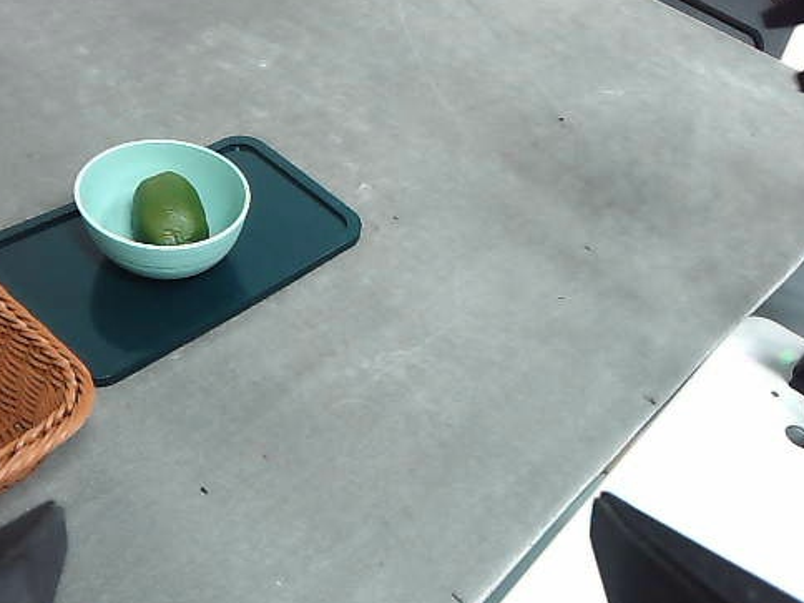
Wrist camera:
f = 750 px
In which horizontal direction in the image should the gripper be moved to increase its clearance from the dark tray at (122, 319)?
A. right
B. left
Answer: A. right
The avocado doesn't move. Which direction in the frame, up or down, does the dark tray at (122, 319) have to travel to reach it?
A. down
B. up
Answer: B. up
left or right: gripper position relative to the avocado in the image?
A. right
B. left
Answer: A. right
